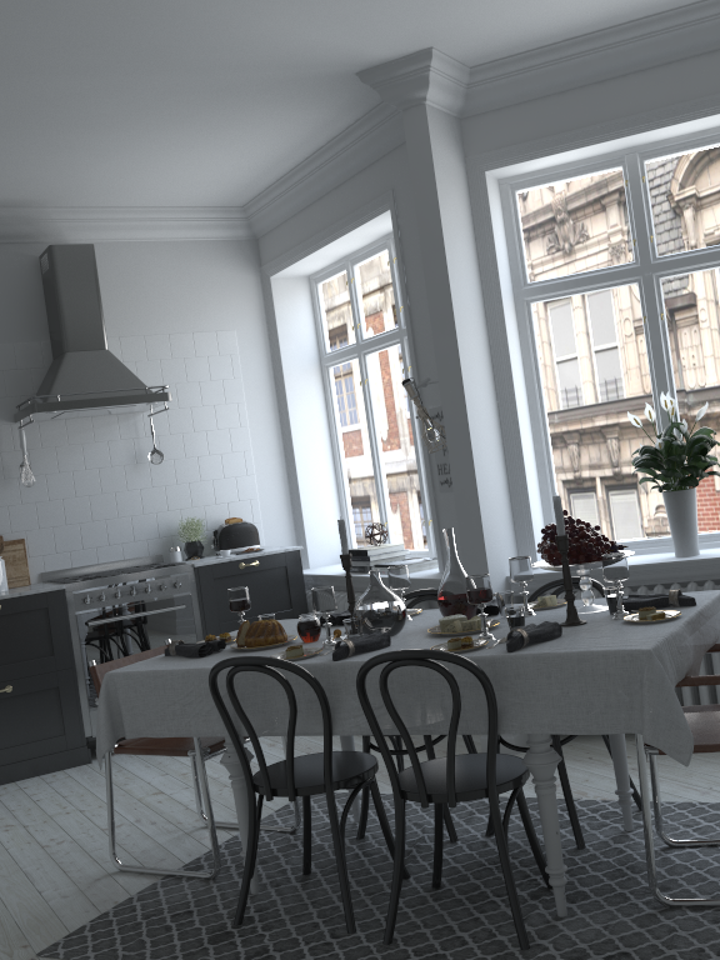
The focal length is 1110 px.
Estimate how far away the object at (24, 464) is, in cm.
677.5
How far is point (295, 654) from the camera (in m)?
3.784
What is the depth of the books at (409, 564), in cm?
654.5
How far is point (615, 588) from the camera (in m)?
3.645
